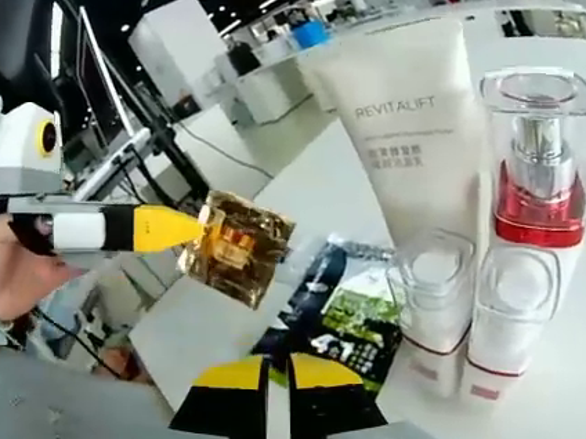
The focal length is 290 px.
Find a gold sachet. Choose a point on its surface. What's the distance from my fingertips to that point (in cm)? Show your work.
Where the fingertips would meet: pixel (302, 348), depth ≈ 12.8 cm
Gold sachet: pixel (234, 258), depth ≈ 18.5 cm
Forward = object depth - fingertip depth = 18.5 - 12.8 = 5.7 cm
Right of the fingertips ≈ -3.9 cm
Down from the fingertips ≈ -3.7 cm
Distance = √(forward² + right² + down²) = √(5.7² + (-3.9)² + (-3.7)²) = 7.8 cm
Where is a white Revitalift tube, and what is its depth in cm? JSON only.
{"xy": [400, 86], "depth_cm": 8.4}
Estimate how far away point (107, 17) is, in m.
2.697
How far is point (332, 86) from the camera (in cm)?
10.1
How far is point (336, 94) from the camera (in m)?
0.102
